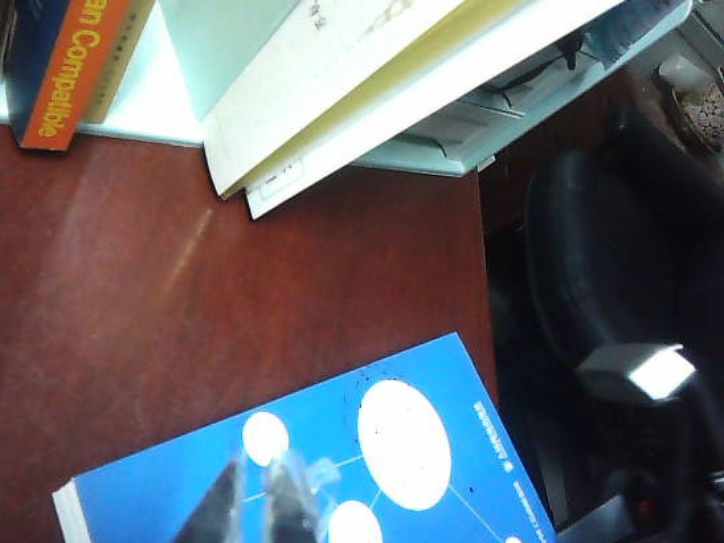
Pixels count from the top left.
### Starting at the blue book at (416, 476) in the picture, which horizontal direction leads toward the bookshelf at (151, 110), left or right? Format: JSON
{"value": "left"}

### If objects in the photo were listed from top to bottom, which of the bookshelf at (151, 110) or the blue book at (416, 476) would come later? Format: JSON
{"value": "the blue book"}

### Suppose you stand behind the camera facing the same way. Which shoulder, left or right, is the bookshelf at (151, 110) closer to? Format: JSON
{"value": "left"}

